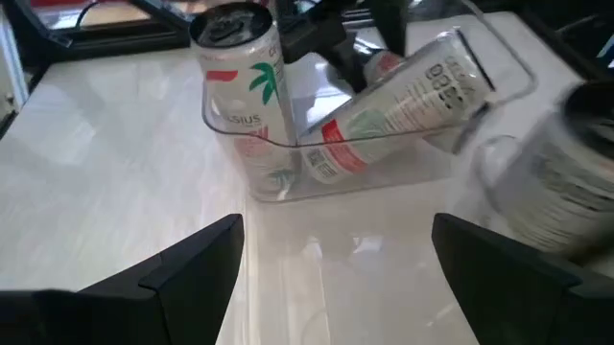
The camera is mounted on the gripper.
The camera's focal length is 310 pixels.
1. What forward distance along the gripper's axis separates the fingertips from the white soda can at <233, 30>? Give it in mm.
125 mm or so.
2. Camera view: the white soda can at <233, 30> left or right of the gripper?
Left, as far as I can tell.
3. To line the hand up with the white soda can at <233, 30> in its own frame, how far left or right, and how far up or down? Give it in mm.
Move 61 mm left and 72 mm up.
